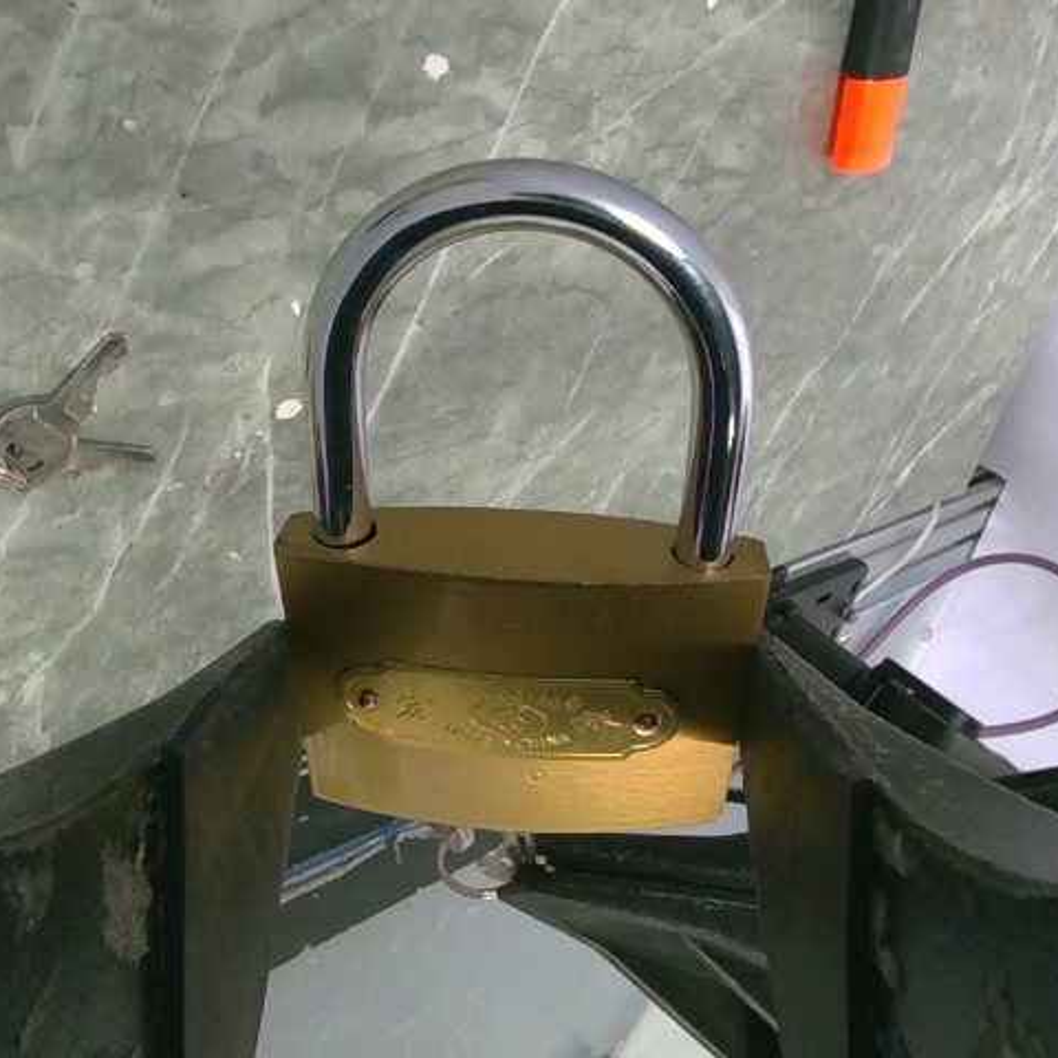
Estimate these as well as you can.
Operator: When the wrist drifts left in the image from above the orange-tipped marker at (873,67), is it going away from or toward the brass padlock at (523,640)?
(A) away from
(B) toward
Robot: B
Operator: With only the camera's flash lighting them and equally reflective surfaces, which should I tell someone will look dimmer, the orange-tipped marker at (873,67) or the brass padlock at (523,640)?
(A) the brass padlock
(B) the orange-tipped marker
Robot: B
Operator: Swinging the camera to the left, is the orange-tipped marker at (873,67) lost from view later or earlier than the middle of the current shot?
(A) earlier
(B) later
Robot: A
Operator: Scanning the photo from top to bottom, do you reach the orange-tipped marker at (873,67) before the brass padlock at (523,640)?
(A) yes
(B) no
Robot: A
